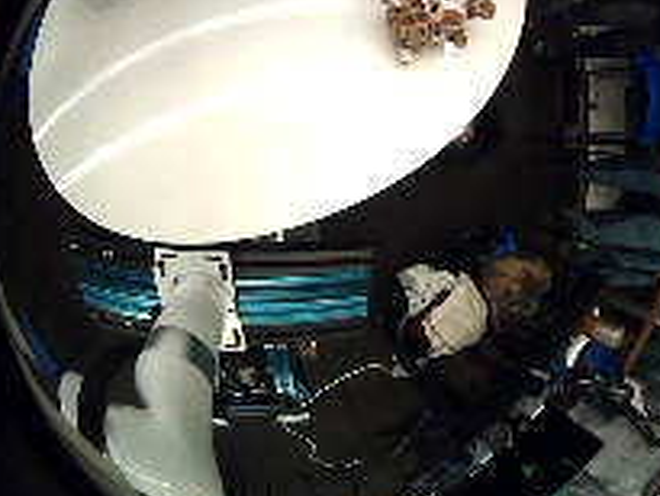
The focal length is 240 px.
Between the spot at pixel <497, 275> and the brown-and-white toy @ <436, 4>, the one lying at greater depth is the spot at pixel <497, 275>.
In this image, the depth of the spot at pixel <349, 310> is roughly forty-six centimetres.
Seen from the camera, of the spot at pixel <381, 336> and the spot at pixel <478, 78> the further one is the spot at pixel <381, 336>.
The difference in camera distance, the spot at pixel <297, 207> minus the spot at pixel <252, 124>, is four centimetres.
The picture puts the spot at pixel <381, 320> at a depth of one hundred twenty-nine centimetres.
A straight line from the brown-and-white toy @ <436, 4> to the spot at pixel <349, 310> would be fifty centimetres long.
